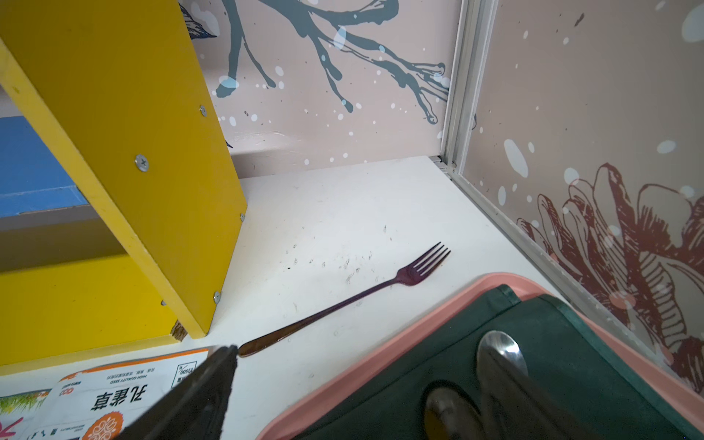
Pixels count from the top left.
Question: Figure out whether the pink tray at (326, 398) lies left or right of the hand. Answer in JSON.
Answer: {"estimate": "left"}

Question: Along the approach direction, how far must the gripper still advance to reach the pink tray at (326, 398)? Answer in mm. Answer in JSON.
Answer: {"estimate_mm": 39}

